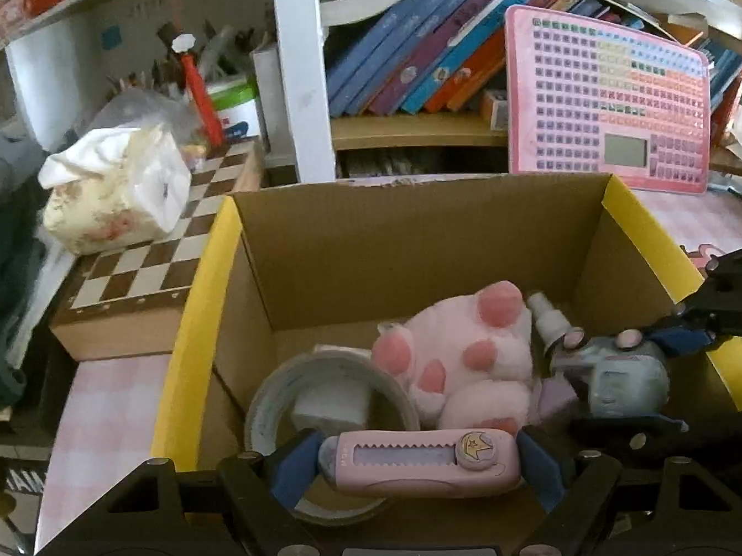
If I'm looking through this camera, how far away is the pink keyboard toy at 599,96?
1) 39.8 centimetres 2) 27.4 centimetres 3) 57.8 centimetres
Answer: 1
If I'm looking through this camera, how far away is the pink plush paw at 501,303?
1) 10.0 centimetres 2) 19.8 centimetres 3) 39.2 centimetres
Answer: 2
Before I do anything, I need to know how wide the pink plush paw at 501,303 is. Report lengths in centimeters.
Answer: 2.3 centimetres.
